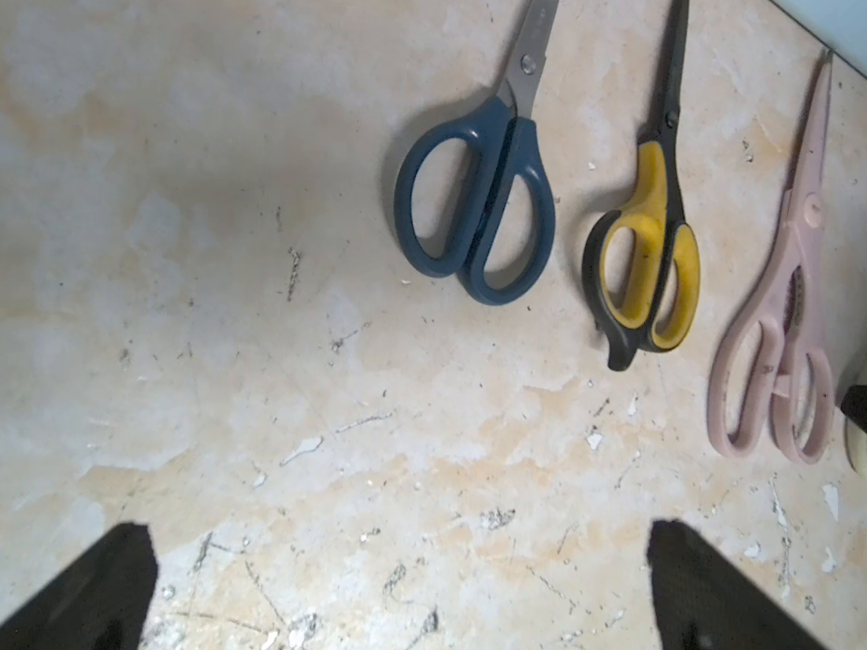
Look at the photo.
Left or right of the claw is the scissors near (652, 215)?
right
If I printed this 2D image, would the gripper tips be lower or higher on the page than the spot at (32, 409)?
lower
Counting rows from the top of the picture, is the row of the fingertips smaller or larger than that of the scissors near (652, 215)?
larger
